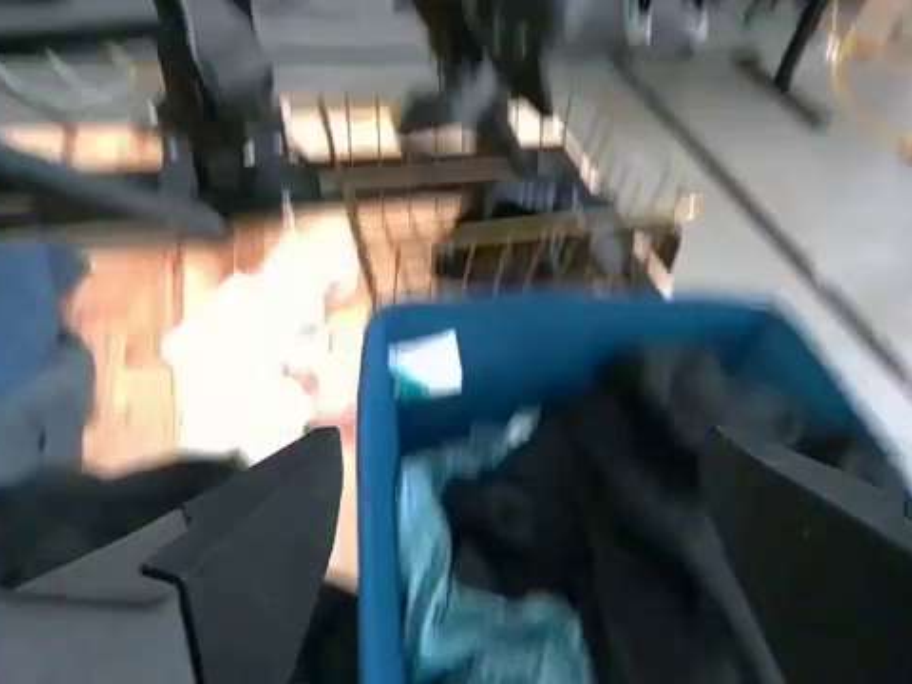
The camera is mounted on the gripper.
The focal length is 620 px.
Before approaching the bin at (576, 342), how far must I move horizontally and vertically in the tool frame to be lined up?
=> Right: 58 mm, down: 91 mm.
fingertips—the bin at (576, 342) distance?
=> About 312 mm.
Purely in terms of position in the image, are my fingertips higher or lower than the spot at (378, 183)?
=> Lower.
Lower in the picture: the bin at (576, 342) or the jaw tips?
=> The jaw tips.
